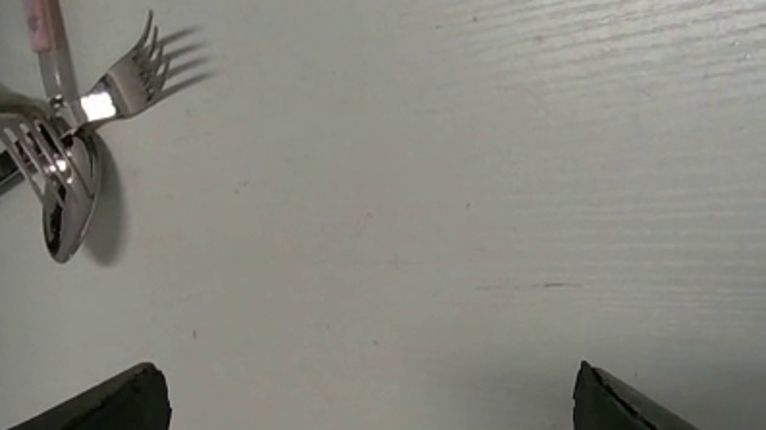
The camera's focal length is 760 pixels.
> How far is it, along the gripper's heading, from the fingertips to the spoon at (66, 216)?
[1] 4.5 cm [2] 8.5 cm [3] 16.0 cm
3
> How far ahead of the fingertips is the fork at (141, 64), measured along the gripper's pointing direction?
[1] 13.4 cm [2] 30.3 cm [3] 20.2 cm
3
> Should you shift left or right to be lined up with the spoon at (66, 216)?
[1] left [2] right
1
